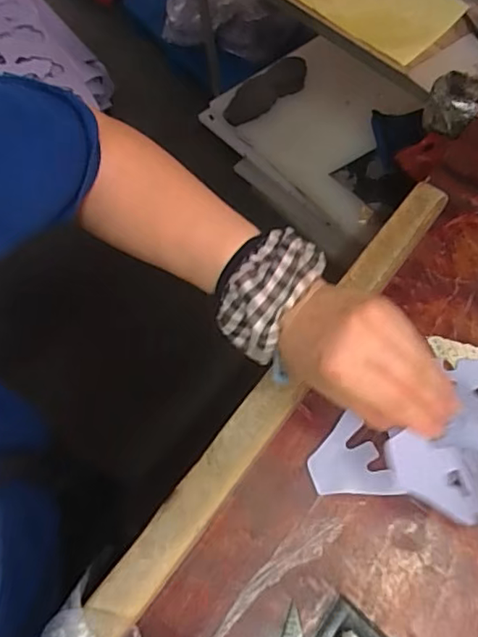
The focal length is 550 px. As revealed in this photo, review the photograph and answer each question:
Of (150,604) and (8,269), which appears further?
(8,269)

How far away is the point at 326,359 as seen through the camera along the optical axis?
0.328 meters

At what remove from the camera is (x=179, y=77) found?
1.692m

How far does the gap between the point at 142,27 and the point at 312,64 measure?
2.149 ft

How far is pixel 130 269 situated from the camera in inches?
60.16

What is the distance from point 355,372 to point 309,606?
0.190 meters

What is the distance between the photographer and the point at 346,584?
42.8cm

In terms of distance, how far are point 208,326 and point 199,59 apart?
0.807 metres

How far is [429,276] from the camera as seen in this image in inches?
19.89

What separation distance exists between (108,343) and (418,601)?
3.908 ft

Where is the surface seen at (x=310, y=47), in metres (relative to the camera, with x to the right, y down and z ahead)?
(0.194, -0.741, 1.377)

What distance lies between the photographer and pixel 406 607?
42.0 cm

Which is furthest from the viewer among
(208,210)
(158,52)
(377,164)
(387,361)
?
(158,52)

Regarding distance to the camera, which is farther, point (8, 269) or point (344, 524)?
point (8, 269)

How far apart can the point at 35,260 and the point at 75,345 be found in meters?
0.254

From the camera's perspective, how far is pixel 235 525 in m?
0.448

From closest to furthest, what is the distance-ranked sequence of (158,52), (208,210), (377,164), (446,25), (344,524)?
1. (208,210)
2. (344,524)
3. (446,25)
4. (377,164)
5. (158,52)

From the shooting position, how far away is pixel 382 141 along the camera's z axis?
126.6 centimetres

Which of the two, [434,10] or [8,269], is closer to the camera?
[434,10]

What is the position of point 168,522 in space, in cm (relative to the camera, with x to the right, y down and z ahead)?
(-4.7, 13.7, 43.0)

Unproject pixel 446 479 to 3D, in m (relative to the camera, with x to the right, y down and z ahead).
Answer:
(0.127, 0.094, 0.351)

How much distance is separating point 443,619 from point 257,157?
1.115 meters

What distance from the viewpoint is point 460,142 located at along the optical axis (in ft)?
1.843
